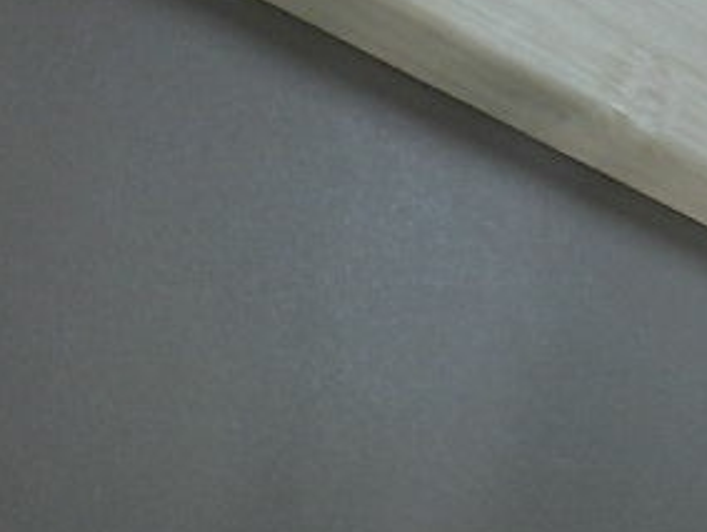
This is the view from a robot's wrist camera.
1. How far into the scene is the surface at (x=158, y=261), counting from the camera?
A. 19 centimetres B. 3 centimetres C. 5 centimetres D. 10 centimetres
A
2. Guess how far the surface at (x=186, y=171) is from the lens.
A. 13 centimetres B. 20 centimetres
B
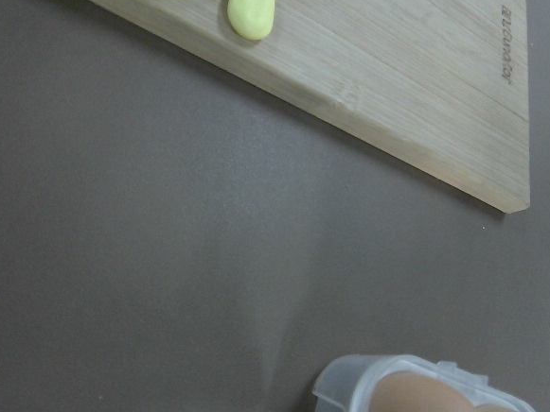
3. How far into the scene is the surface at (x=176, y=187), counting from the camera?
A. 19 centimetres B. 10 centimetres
A
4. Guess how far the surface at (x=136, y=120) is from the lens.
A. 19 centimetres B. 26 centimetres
A
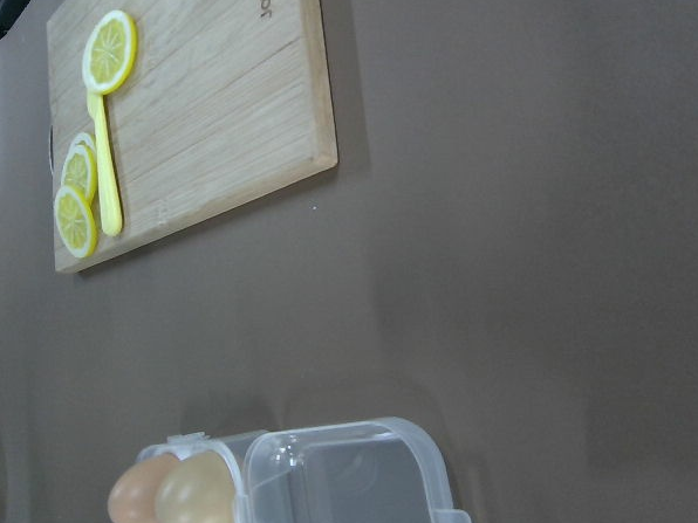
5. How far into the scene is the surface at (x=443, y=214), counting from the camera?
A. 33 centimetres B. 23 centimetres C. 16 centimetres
B
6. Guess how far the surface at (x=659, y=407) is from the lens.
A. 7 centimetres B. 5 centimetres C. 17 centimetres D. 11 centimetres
C
